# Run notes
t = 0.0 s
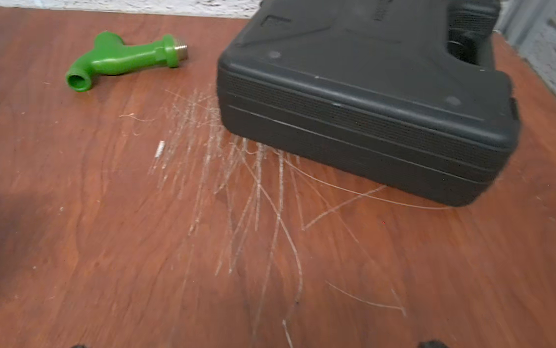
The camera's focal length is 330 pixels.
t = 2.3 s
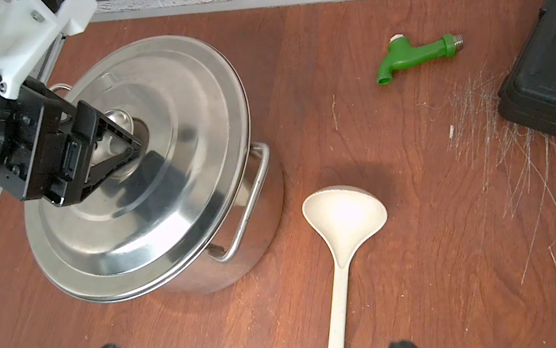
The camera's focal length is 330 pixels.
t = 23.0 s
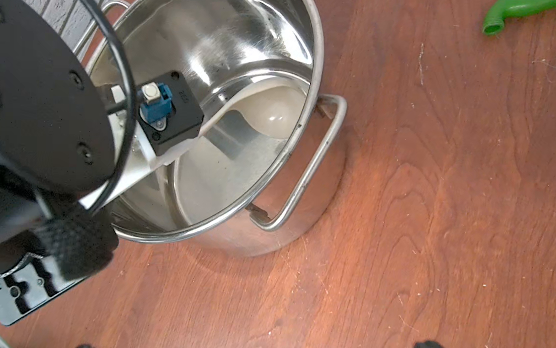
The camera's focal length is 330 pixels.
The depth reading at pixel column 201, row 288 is 40.9 cm.
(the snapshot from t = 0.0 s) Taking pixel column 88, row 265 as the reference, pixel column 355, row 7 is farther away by 7.4 cm.
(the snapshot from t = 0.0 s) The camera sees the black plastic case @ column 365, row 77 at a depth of 20.5 cm.
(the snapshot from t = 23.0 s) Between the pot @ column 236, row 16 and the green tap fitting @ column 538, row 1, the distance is 32.6 cm.
